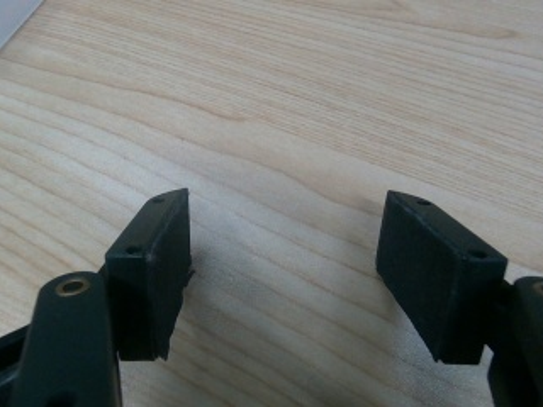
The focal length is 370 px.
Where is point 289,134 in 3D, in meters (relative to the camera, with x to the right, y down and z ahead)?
(0.006, -0.025, 0.133)

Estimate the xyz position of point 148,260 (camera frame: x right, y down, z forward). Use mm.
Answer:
(-21, 10, 62)

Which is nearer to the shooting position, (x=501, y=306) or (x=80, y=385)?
(x=80, y=385)

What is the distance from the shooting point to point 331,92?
0.144m

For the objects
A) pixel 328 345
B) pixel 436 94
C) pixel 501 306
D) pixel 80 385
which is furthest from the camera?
pixel 436 94

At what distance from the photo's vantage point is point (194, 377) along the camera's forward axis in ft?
0.301

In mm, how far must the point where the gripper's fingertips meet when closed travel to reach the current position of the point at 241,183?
19

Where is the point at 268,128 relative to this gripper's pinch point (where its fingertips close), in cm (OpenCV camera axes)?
(-0.3, -3.4, 2.1)

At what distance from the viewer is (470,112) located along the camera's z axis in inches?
5.62

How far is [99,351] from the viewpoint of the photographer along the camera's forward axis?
4.8 centimetres

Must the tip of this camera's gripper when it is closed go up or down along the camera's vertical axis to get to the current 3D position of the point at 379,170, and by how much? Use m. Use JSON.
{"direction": "up", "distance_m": 0.018}

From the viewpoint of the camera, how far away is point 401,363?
97 mm

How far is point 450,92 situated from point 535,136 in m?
0.033

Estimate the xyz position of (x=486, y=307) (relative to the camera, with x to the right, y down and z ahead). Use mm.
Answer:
(39, 19, 69)

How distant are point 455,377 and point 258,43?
0.454ft

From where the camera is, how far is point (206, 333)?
0.097 m

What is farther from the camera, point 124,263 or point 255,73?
point 255,73

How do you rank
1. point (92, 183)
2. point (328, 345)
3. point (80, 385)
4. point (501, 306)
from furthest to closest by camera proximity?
point (92, 183), point (328, 345), point (501, 306), point (80, 385)

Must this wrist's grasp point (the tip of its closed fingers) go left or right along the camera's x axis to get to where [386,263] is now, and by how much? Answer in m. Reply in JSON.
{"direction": "right", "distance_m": 0.029}

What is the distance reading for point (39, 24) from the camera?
158 millimetres

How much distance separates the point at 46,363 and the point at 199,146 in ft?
0.302

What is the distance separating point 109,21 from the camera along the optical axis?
0.161 metres

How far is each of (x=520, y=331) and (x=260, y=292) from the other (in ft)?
0.199

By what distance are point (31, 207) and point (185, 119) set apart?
0.059 meters

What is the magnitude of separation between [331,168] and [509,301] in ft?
0.228

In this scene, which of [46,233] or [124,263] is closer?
[124,263]

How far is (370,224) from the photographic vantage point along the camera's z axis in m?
0.117
